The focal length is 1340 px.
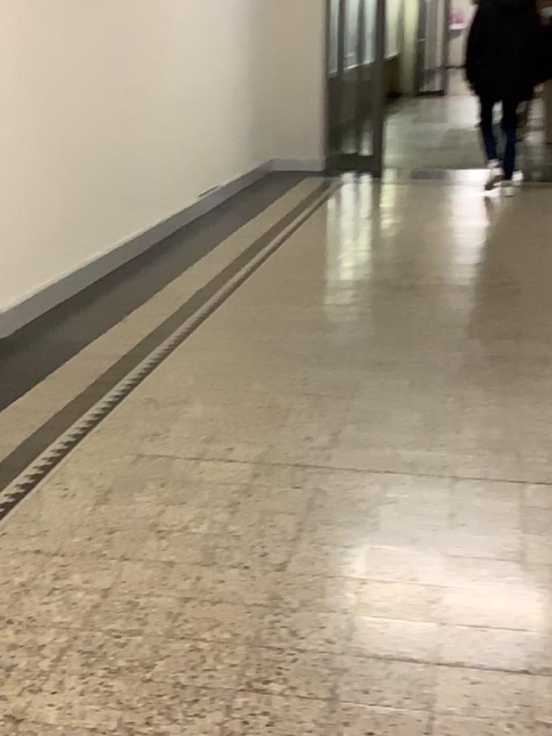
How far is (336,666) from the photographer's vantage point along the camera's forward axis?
9.57 feet

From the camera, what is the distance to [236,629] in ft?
10.1

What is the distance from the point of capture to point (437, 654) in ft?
9.76

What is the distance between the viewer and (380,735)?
2653mm

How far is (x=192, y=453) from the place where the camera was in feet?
14.0

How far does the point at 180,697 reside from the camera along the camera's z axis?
2782mm

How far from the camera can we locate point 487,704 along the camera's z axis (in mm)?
2769

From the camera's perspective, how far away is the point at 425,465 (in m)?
4.17
